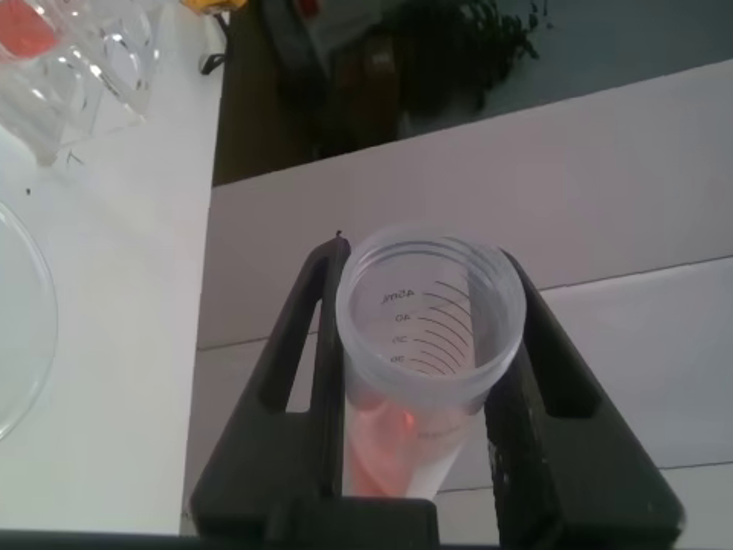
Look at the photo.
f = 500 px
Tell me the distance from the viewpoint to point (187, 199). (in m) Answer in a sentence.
Point (187, 199) sits 0.428m from the camera.
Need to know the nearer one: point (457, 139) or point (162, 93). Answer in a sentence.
Of point (162, 93) and point (457, 139), the one nearer the lens is point (162, 93).
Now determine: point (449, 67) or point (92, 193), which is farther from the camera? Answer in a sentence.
Depth comparison of point (449, 67) and point (92, 193): the farther is point (449, 67).
